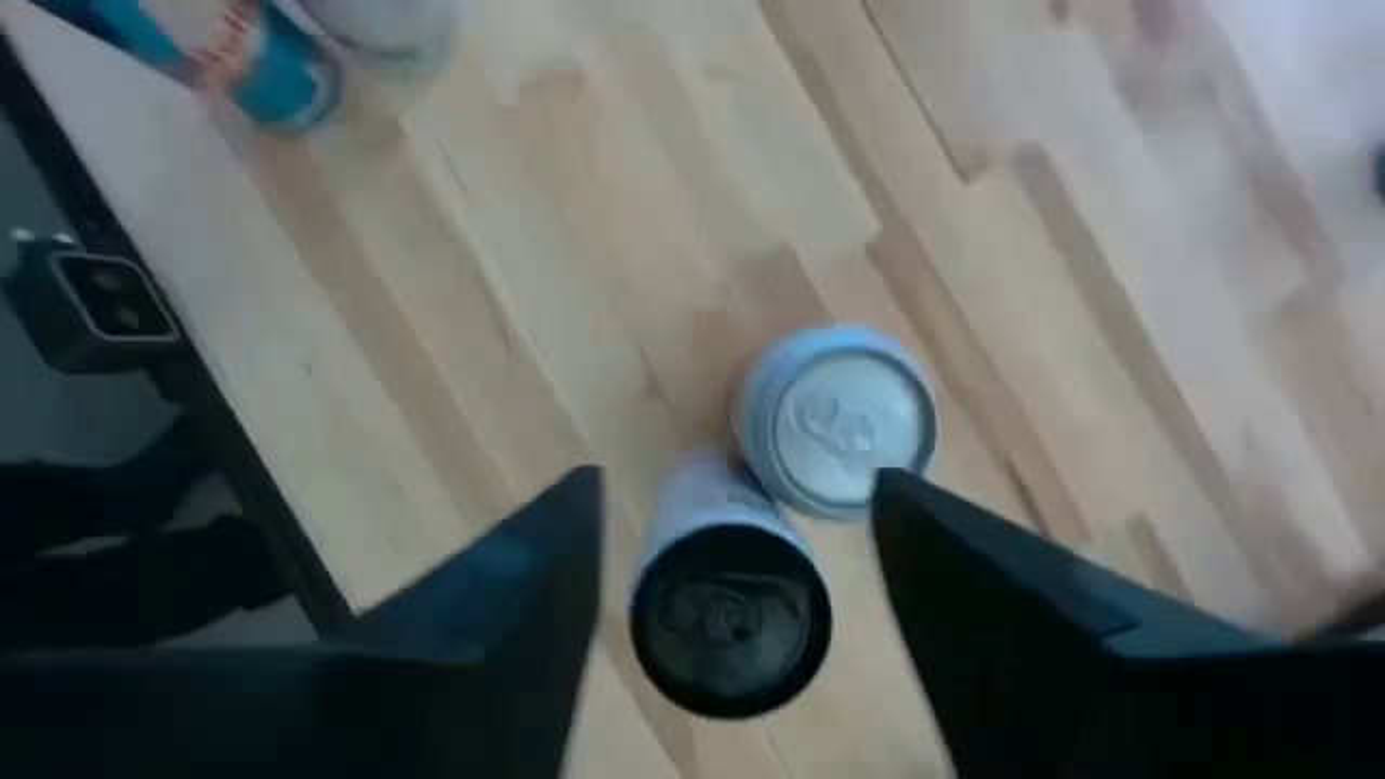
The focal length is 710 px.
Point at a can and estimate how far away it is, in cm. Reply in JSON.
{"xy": [223, 44], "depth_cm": 25.5}
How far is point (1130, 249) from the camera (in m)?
0.344
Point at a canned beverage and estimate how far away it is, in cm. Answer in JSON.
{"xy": [834, 418], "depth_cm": 22.3}
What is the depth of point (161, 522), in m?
0.341
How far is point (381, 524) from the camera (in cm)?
34.5
